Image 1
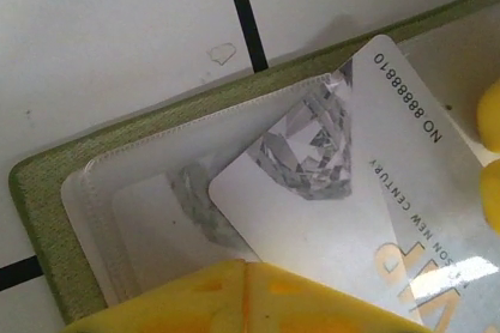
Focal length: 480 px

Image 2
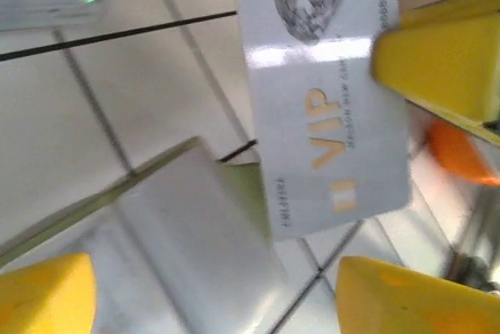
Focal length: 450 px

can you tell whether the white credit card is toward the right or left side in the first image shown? right
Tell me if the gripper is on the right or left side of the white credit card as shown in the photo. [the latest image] left
